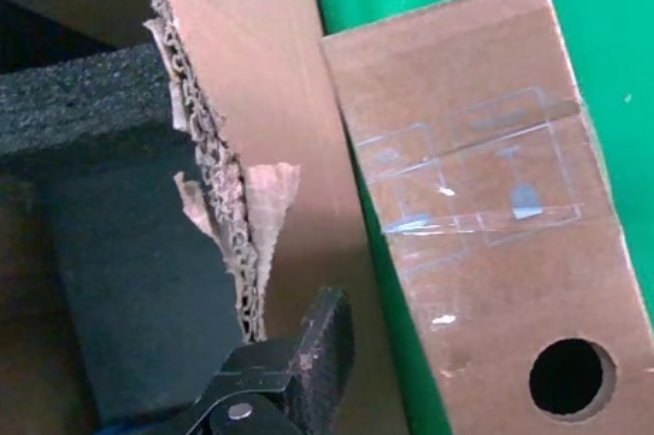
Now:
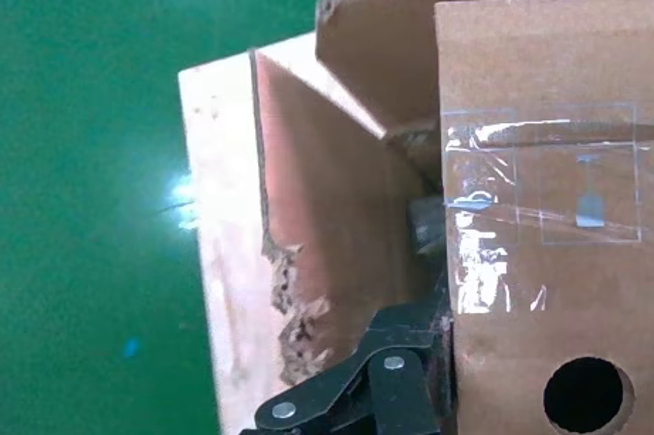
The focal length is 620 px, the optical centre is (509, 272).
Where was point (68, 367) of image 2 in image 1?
out of view
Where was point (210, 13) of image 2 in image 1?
out of view
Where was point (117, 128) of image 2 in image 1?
out of view
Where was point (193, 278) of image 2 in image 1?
out of view
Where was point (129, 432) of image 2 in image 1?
out of view
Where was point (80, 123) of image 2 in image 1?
out of view
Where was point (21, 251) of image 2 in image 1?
out of view
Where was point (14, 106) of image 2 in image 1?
out of view
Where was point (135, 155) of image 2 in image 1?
out of view
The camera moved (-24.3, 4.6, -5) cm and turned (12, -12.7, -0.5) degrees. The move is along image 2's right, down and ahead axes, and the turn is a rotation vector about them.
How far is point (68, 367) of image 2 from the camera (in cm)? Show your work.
Match in image 1: out of view, so can't triangulate
Depth by eye ≈ 54.8 cm
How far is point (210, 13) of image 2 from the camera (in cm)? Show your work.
Match in image 1: out of view, so can't triangulate
Depth by eye ≈ 54.7 cm
